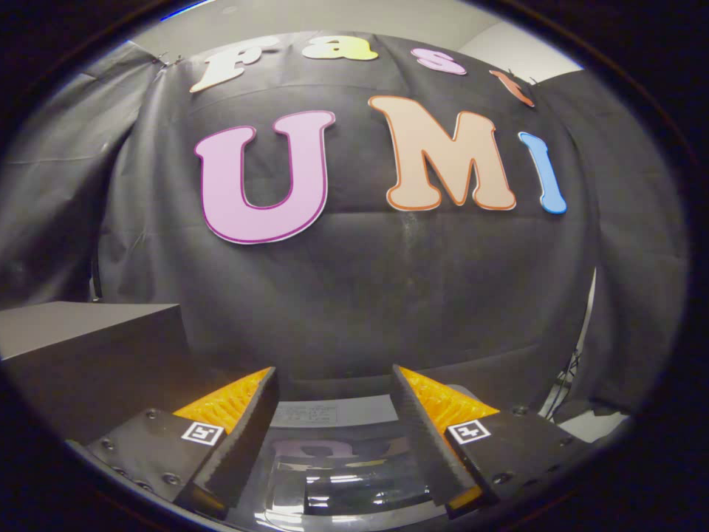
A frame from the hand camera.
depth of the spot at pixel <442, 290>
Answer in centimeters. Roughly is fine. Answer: About 43 cm
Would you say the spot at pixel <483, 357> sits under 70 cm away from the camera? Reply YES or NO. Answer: YES
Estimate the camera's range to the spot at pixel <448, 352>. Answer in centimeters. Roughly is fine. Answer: About 44 cm
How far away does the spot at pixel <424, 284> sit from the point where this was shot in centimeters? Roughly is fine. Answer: About 42 cm
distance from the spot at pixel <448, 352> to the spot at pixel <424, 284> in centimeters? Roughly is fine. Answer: About 18 cm
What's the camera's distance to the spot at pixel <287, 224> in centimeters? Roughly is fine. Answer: About 39 cm
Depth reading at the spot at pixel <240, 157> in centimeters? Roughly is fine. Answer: About 38 cm
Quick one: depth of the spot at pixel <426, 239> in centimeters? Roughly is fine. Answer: About 42 cm
